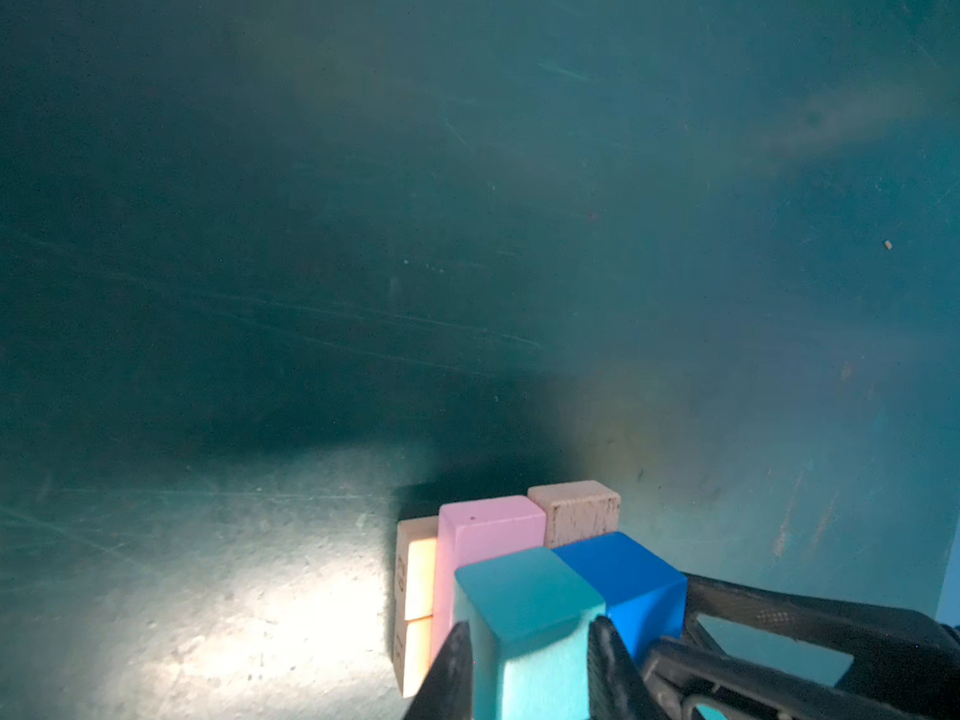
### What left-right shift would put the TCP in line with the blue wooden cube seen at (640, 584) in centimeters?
3.2 right

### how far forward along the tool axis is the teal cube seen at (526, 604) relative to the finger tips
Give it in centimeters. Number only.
0.9

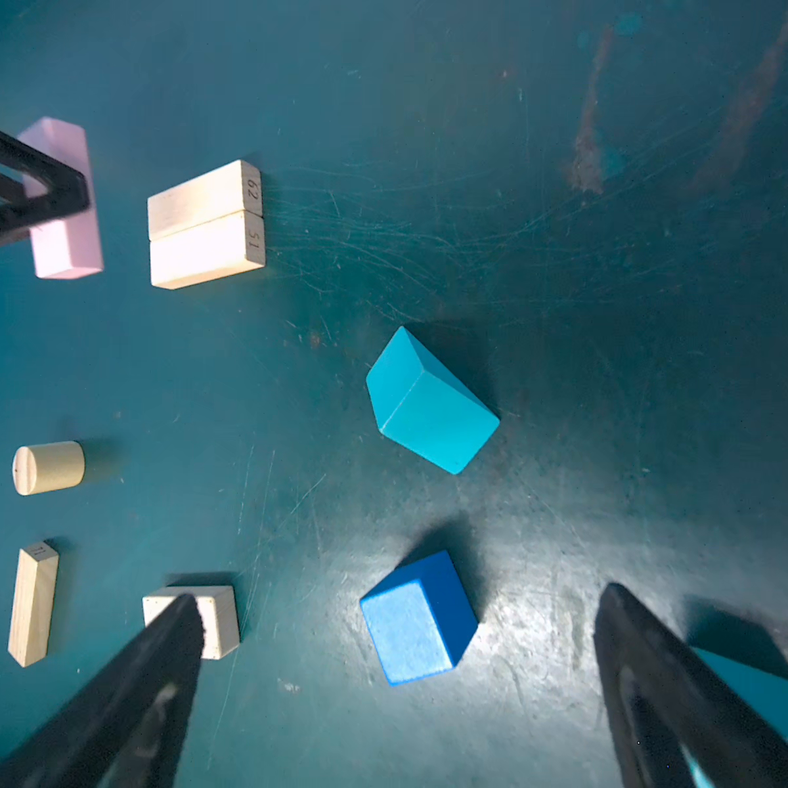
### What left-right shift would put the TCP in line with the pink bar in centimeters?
13.3 left

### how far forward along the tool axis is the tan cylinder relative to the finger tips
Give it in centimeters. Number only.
17.1

